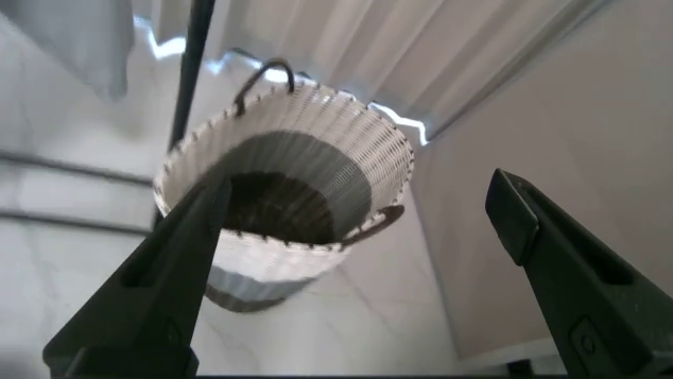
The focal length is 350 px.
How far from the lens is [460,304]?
1092mm

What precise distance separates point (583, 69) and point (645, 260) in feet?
1.718

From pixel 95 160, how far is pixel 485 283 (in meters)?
1.135

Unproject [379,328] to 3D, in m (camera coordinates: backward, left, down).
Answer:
(-0.975, -0.122, 0.395)

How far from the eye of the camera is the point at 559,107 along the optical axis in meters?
0.964

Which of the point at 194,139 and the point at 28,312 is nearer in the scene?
the point at 194,139

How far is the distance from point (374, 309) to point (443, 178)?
55.4 centimetres

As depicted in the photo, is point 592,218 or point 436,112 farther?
point 436,112

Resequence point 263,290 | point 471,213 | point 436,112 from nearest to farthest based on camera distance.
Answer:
point 263,290, point 471,213, point 436,112

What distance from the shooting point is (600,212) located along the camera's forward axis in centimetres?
82.6

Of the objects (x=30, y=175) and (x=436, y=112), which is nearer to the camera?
(x=30, y=175)

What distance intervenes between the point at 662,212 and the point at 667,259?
99mm

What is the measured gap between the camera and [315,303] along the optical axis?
36.33 inches

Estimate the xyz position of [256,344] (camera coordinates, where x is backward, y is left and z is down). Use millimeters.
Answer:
(-800, 188, 364)

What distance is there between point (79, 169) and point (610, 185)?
128.6 cm

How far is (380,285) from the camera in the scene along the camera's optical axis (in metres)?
1.049

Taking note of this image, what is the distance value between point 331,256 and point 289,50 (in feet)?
3.183

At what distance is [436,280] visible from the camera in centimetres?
117.4

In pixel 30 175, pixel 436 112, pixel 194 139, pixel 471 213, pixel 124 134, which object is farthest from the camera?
pixel 436 112

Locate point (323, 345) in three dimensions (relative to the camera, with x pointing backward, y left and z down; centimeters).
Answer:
(-87.5, 3.4, 39.9)

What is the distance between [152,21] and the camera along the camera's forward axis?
1.062 meters

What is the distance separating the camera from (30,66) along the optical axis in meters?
0.886

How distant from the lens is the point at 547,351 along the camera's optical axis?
2.855ft
